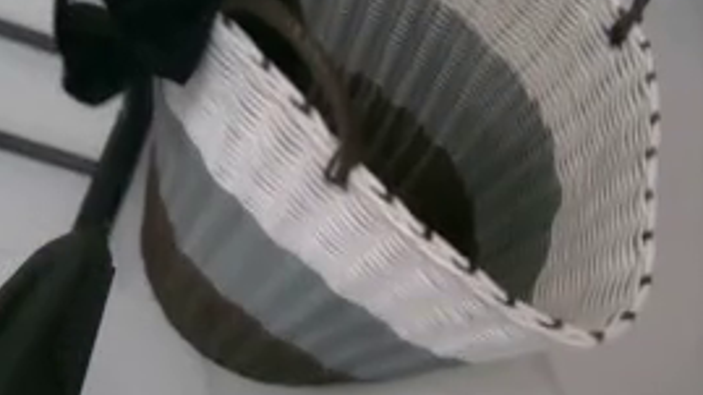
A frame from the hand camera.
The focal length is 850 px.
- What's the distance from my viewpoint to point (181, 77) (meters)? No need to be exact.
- approx. 0.55 meters
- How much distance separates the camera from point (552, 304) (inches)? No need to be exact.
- approx. 26 inches
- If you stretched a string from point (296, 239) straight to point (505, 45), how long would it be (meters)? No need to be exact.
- approx. 0.30 meters
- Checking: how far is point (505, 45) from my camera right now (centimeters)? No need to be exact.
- approx. 80 centimeters
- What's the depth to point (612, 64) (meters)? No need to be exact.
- approx. 0.70 meters
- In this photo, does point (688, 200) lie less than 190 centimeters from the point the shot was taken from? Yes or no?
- yes
